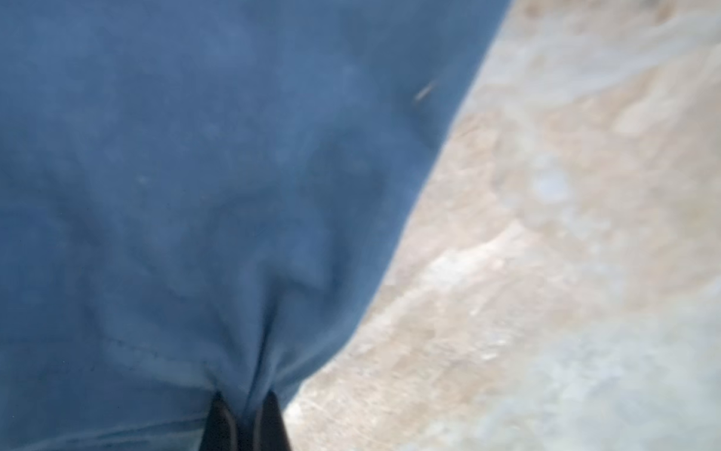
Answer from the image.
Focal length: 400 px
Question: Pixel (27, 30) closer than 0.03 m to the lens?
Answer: no

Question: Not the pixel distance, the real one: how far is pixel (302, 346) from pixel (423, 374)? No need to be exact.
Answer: 0.05 m

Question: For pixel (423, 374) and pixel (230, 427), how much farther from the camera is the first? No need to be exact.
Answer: 0.06 m

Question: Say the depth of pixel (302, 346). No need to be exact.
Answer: 0.11 m

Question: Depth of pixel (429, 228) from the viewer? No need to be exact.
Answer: 0.11 m

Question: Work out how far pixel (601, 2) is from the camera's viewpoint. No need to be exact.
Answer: 0.10 m

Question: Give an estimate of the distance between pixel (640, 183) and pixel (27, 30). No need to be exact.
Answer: 0.14 m

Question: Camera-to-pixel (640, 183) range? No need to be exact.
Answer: 0.13 m

